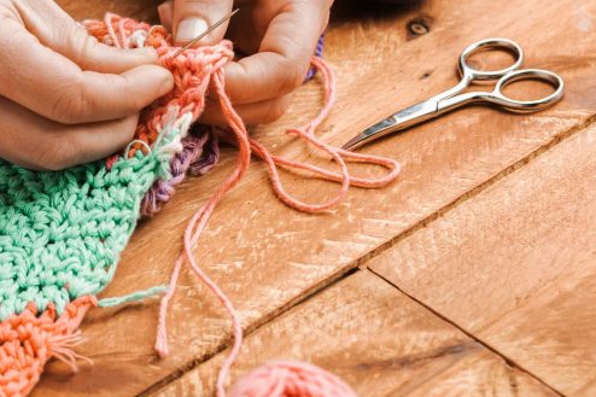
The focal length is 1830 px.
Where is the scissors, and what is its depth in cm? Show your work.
Location: (472, 97)
Edge pixels: (344, 144), (551, 71)
Span in the image = sqrt((551 - 344)^2 + (144 - 71)^2) = 219 px
Actual span: about 8.8 cm
Distance from the camera = focal length * actual span / span in the image = 1830 * 8.8 / 219 = 73.5 cm
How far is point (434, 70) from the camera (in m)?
0.758
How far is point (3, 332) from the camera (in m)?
0.667
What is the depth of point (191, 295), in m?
0.685
